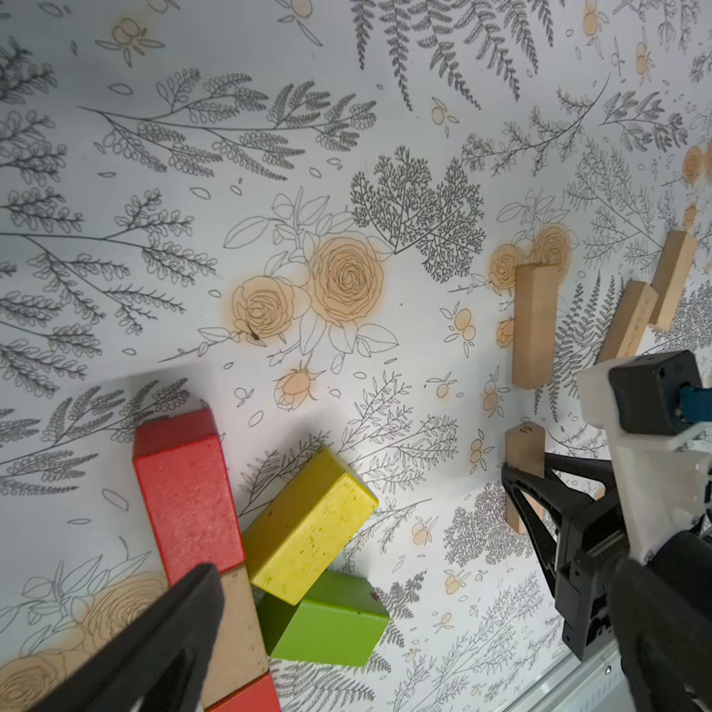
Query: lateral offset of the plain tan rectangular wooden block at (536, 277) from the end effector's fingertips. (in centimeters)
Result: right by 7.8
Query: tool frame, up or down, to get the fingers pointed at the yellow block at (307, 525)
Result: down
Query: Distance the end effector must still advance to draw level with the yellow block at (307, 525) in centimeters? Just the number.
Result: 6.6
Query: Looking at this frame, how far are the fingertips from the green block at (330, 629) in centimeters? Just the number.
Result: 13.9
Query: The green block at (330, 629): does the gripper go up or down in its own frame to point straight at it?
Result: down
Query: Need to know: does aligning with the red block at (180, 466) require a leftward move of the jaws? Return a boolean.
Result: true
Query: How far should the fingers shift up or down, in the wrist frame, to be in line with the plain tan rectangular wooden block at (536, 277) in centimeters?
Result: up by 1.6
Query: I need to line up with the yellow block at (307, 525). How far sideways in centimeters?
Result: left by 4.6
